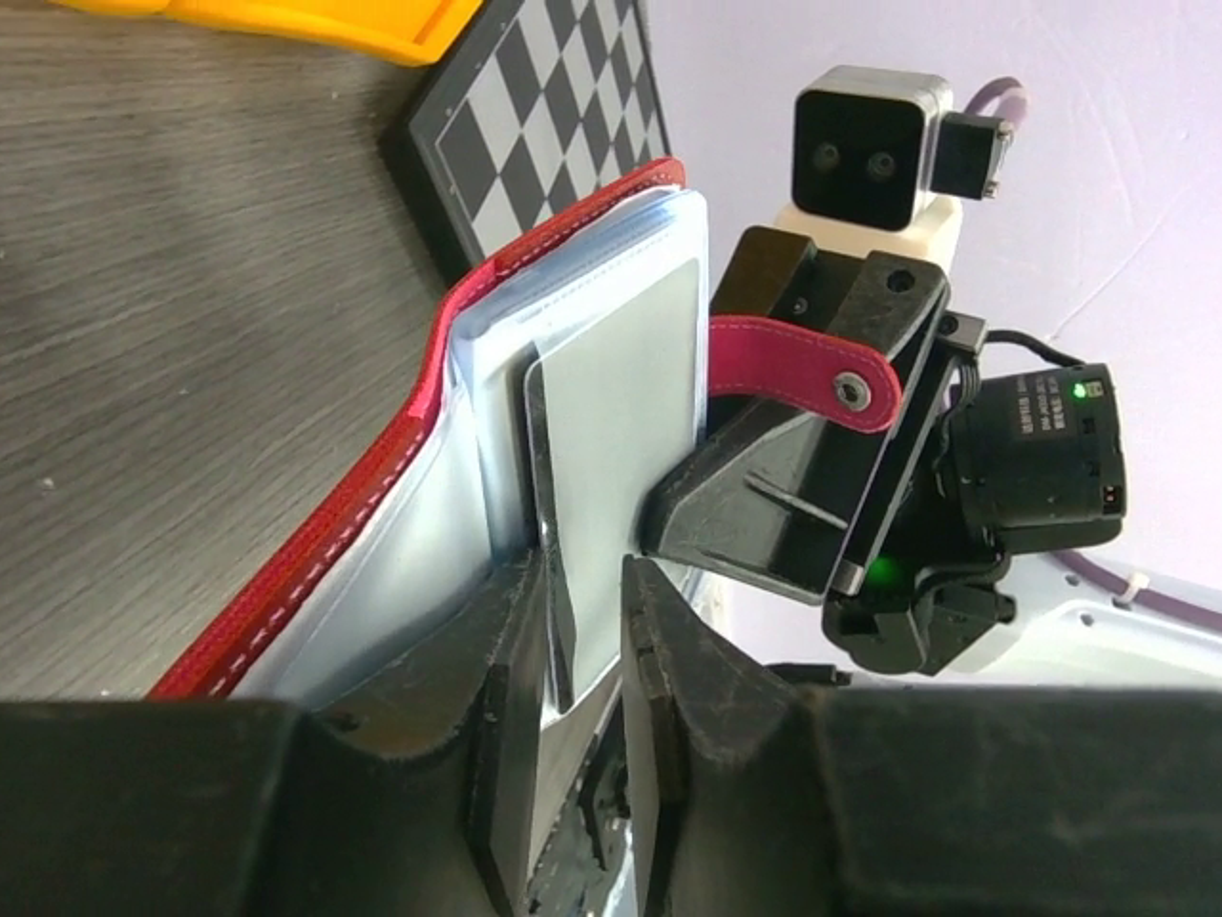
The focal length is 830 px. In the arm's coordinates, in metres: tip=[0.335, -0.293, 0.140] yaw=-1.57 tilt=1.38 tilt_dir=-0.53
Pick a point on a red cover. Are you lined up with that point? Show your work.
Red cover: at (776, 362)
Going straight down, the gripper lands at: (82, 562)
Offset right in the image ≈ 0.046 m
Offset up in the image ≈ 0.045 m
Image right, in the arm's axes = (cos(yaw), sin(yaw)) = (cos(-1.57), sin(-1.57)) = (0.001, -1.000)
Image up, in the arm's axes = (-sin(yaw), cos(yaw)) = (1.000, 0.001)
Move = offset right * image right + offset up * image up = 0.046 * (0.001, -1.000) + 0.045 * (1.000, 0.001) = (0.045, -0.046) m
New position = tip + move = (0.335, -0.293) + (0.045, -0.046) = (0.380, -0.339) m
Distance to move = sqrt(0.045^2 + (-0.046)^2) = 0.064 m
Lined up (within 0.02 m)? 0.064 >= 0.02, so no
